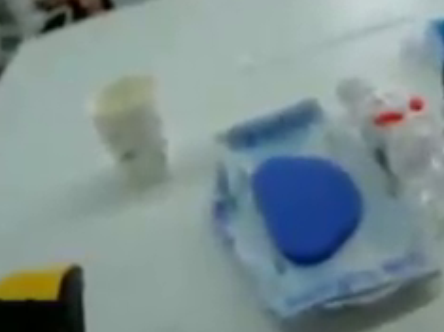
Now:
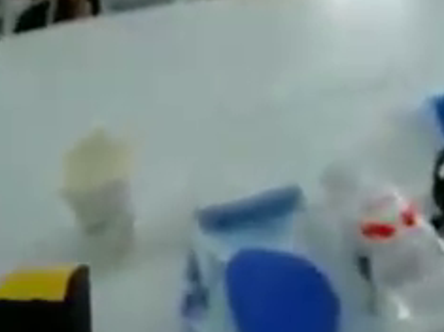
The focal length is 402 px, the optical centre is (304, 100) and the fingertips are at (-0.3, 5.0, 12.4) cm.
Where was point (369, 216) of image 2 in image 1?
[382, 107]
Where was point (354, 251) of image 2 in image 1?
[372, 148]
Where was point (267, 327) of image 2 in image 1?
[294, 221]
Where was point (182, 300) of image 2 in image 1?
[213, 208]
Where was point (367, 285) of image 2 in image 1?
[387, 174]
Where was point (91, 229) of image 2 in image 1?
[125, 156]
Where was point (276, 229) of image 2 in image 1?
[298, 139]
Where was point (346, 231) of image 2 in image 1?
[364, 131]
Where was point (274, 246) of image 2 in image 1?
[297, 153]
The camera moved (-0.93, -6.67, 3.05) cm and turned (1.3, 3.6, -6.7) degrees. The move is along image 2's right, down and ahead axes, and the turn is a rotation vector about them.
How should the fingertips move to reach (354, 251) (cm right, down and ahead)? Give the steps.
Same point in image 1: (372, 148)
Lens distortion: too large to triangulate
Estimated depth ≈ 28.1 cm
Right of the camera ≈ 3.6 cm
Down from the camera ≈ 11.3 cm
Offset = (right, down, depth) - fingertips = (3.6, 11.3, 28.1) - (-0.3, 5.0, 12.4) = (3.9, 6.3, 15.7) cm
Between the fingers? no
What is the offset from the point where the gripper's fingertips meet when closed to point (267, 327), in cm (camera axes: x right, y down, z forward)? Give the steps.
Same point in image 1: (294, 221)
Lens distortion: too large to triangulate
Estimated depth ≈ 23.8 cm
Right of the camera ≈ -2.5 cm
Down from the camera ≈ 15.3 cm
Offset = (right, down, depth) - fingertips = (-2.5, 15.3, 23.8) - (-0.3, 5.0, 12.4) = (-2.2, 10.3, 11.4) cm
Between the fingers? no
